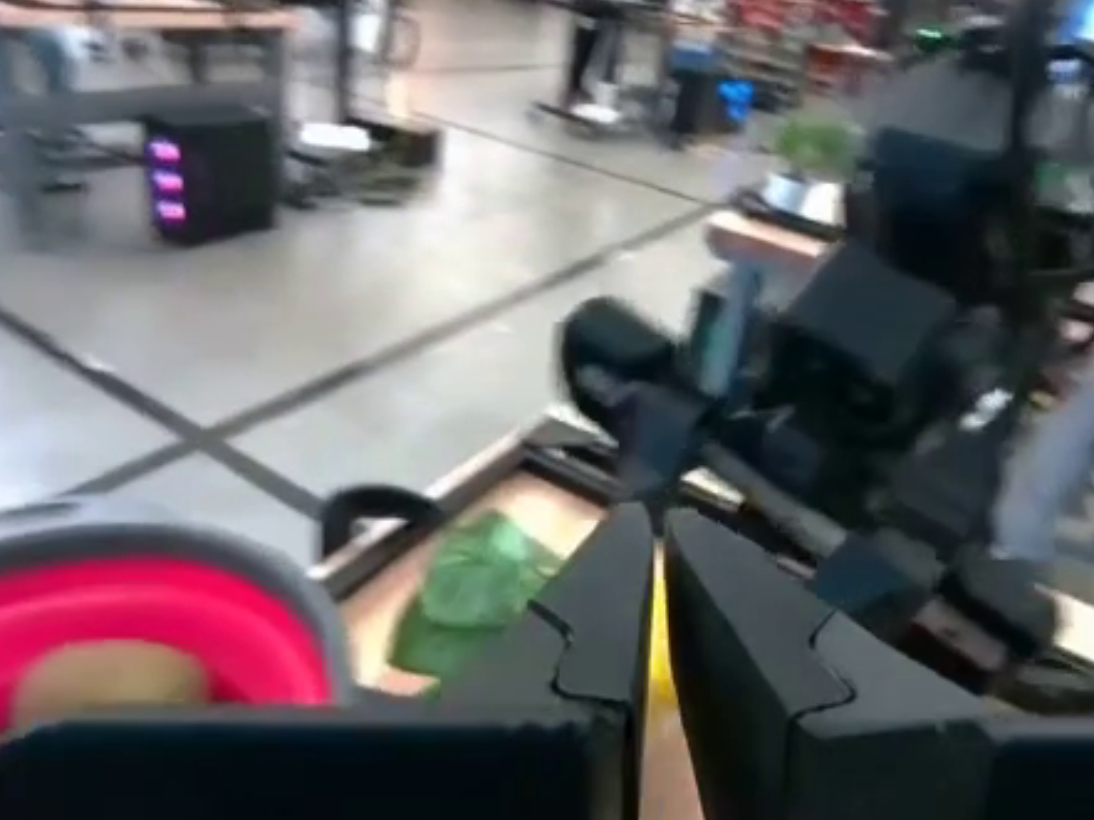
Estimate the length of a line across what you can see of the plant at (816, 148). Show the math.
True size ≈ 12.8 cm
Endpoints: (814, 179), (818, 120)
Apparent size = √((818 − 814)² + (179 − 120)²) = 59 px
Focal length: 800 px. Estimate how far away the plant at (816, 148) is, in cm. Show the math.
Depth = focal length × true size ÷ apparent size = 800 × 12.8 ÷ 59 = 173.6 cm
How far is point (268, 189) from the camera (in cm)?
349.7
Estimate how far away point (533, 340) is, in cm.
300.1
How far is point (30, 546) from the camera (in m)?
0.325
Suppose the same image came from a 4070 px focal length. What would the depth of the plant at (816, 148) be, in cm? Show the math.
Depth = focal length × true size ÷ apparent size = 4070 × 12.8 ÷ 59 = 883.0 cm
